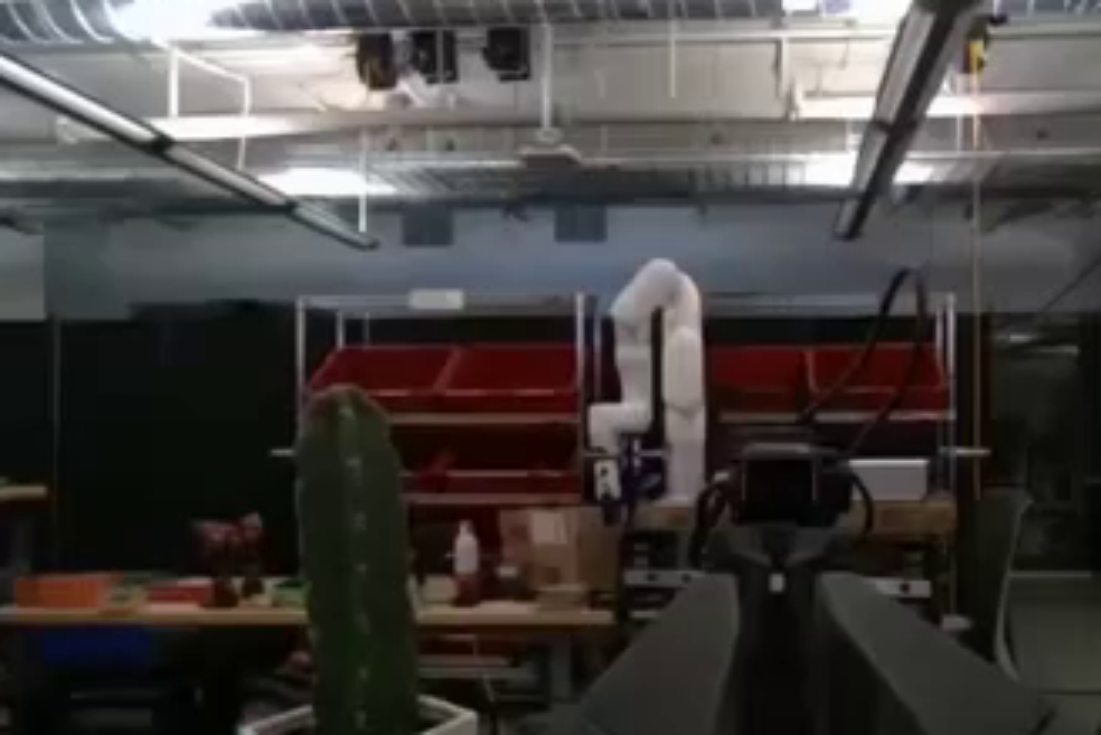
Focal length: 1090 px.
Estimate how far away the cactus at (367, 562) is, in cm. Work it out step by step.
True size ≈ 6.5 cm
Edges: (302, 568), (409, 559)
Size in pixels = sqrt((409 - 302)^2 + (568 - 559)^2) = 107 px
Distance = focal length * true size / size in pixels = 1090 * 6.5 / 107 = 66.2 cm
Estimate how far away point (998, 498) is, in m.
3.16
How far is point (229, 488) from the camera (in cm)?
364.9
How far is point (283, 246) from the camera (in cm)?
512.7
